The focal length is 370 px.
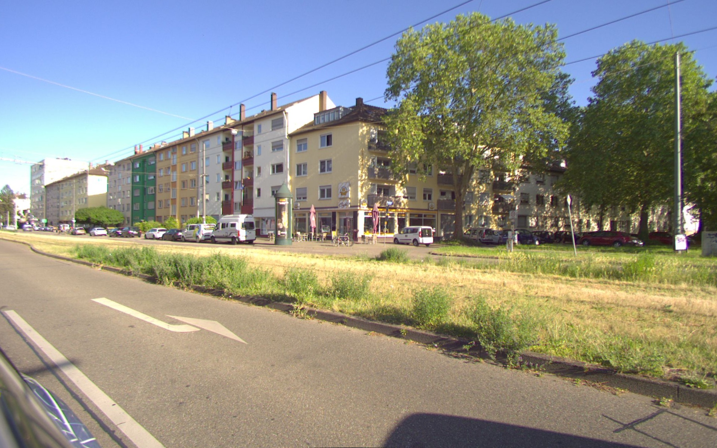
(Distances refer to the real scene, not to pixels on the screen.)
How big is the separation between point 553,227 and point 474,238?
2292 centimetres

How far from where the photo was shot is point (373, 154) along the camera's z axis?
129 feet

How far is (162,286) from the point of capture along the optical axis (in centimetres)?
900

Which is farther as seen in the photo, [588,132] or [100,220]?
[100,220]

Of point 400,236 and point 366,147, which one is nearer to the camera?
point 400,236

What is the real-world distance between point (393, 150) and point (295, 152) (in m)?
13.7

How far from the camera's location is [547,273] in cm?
1082

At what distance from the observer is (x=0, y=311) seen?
21.2 feet

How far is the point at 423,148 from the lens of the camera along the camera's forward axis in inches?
1413

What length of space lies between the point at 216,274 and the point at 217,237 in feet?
104

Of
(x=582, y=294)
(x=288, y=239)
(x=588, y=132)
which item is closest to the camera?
(x=582, y=294)

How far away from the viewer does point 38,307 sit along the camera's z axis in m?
6.76

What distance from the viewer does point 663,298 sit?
22.3 feet

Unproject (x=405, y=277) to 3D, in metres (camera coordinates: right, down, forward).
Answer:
(1.41, 1.44, 9.97)

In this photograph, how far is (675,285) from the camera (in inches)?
339

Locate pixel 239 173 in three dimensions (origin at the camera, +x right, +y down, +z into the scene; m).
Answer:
(-15.85, -6.75, 52.21)

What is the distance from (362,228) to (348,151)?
8.04 m

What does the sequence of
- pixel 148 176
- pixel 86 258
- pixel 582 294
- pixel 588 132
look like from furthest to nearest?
pixel 148 176, pixel 588 132, pixel 86 258, pixel 582 294

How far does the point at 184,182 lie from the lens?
6254 cm

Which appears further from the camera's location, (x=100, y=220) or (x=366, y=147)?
(x=100, y=220)

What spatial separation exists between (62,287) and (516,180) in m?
42.7

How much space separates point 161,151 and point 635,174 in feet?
236

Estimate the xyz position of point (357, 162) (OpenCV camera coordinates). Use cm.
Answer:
(49, -606, 3855)
